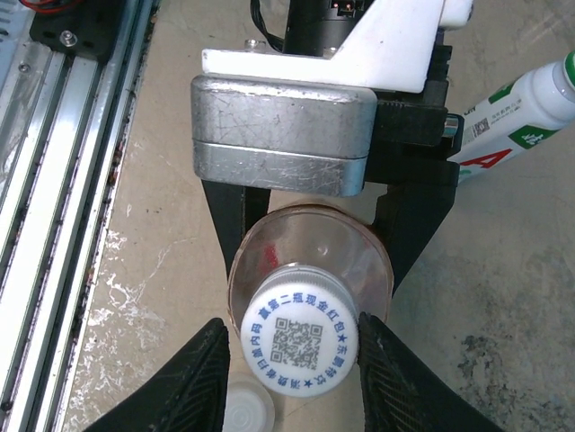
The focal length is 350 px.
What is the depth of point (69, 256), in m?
0.308
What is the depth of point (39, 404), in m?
0.278
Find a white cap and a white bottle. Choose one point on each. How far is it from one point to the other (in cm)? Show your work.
White cap: at (301, 340), depth ≈ 8.5 cm
White bottle: at (512, 112), depth ≈ 28.1 cm
Offset across the image ≈ 21.0 cm
Depth offset = 28.1 − 8.5 = 19.6 cm
Straight-line distance = √(offset across the image² + depth offset²) = √(21.0² + 19.6²) = 28.7 cm
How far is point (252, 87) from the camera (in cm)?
7.3
